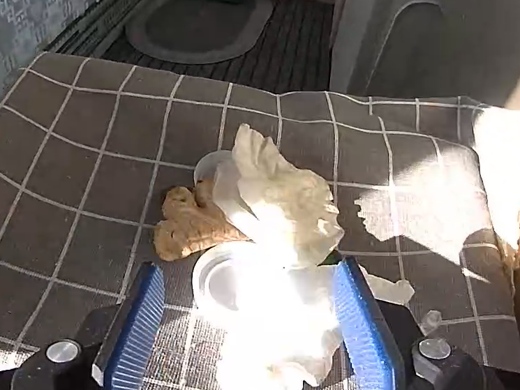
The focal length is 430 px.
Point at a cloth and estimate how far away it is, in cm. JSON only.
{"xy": [37, 235], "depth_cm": 18.5}
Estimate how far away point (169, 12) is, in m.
1.244
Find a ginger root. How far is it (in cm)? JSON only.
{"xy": [192, 226], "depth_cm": 18.4}
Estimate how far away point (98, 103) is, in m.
0.246
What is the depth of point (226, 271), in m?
0.189
